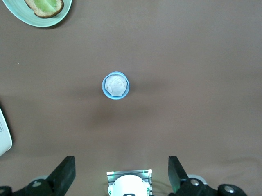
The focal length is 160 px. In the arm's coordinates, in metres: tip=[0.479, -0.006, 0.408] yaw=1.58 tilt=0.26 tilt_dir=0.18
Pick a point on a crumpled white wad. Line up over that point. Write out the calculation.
Crumpled white wad: at (115, 86)
Where the gripper would land: (123, 81)
Error right in the picture ≈ -0.024 m
Error up in the picture ≈ -0.015 m
Picture right, in the arm's axes = (cos(yaw), sin(yaw)) = (cos(1.58), sin(1.58)) = (-0.009, 1.000)
Picture up, in the arm's axes = (-sin(yaw), cos(yaw)) = (-1.000, -0.009)
Move = error right × picture right + error up × picture up = -0.024 × (-0.009, 1.000) + (-0.015) × (-1.000, -0.009) = (0.015, -0.024) m
Goal = tip + move = (0.479, -0.006) + (0.015, -0.024) = (0.494, -0.030) m
Distance to move = √(0.015² + (-0.024)²) = 0.028 m
Already lined up (within 0.02 m)? 0.028 ≥ 0.02, so no
